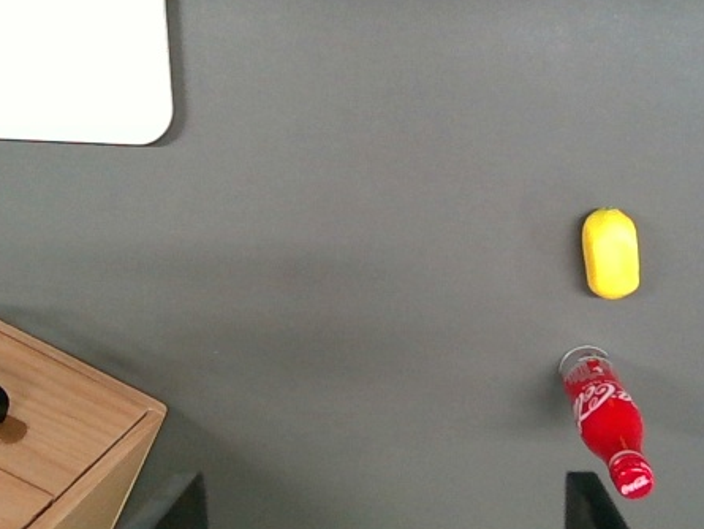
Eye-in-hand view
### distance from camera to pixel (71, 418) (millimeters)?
Roughly 585 mm.

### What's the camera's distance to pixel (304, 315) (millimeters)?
Roughly 611 mm.

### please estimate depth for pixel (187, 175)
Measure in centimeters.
Roughly 59.2 cm.

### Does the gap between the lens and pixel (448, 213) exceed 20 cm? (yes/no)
Yes.

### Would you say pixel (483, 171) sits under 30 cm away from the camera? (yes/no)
No.

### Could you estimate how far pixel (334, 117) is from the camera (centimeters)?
Roughly 55.4 cm.

